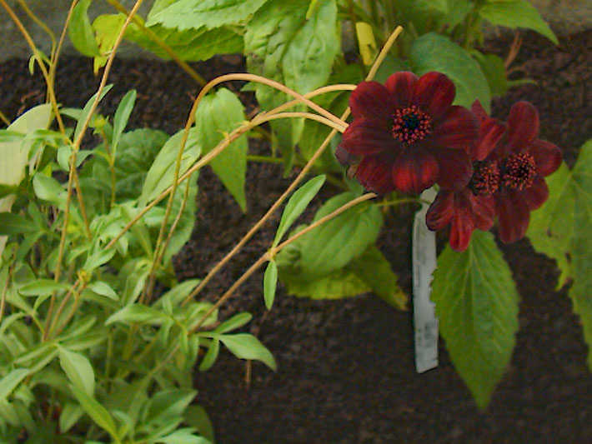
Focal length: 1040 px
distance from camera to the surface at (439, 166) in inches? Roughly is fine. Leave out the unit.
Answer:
13
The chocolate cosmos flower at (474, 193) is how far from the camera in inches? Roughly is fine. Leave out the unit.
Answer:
14
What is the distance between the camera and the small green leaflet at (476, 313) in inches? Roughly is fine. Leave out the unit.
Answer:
19
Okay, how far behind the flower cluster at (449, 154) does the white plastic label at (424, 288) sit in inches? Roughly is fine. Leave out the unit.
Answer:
7
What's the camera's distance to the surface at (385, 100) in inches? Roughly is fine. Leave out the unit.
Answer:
13
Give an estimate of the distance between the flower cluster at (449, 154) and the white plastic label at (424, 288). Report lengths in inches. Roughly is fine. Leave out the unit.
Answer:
8
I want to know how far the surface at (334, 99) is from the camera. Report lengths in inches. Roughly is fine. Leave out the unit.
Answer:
18
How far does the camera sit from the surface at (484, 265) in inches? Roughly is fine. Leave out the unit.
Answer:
19
